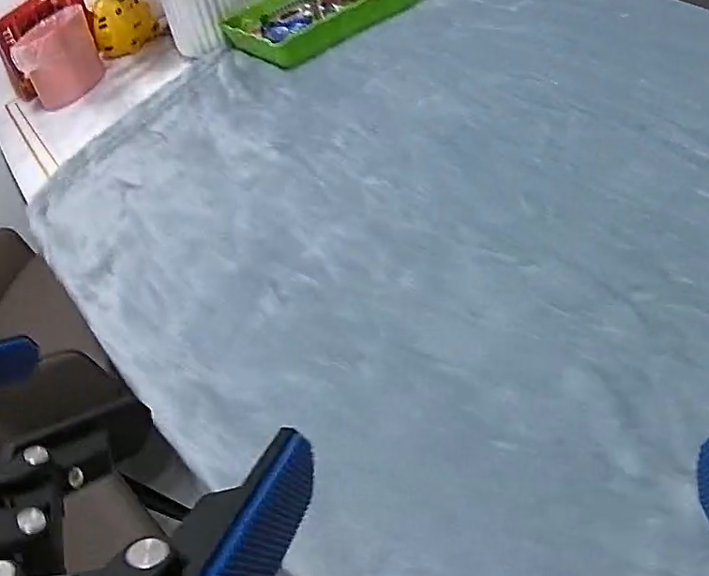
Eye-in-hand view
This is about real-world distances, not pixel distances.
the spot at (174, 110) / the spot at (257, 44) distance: 13 centimeters
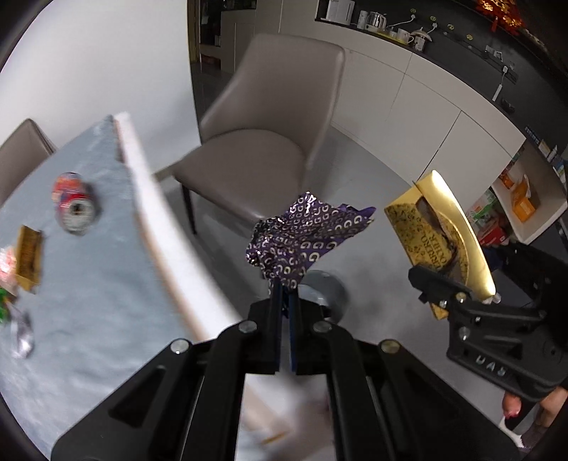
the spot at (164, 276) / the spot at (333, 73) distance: 75 centimeters
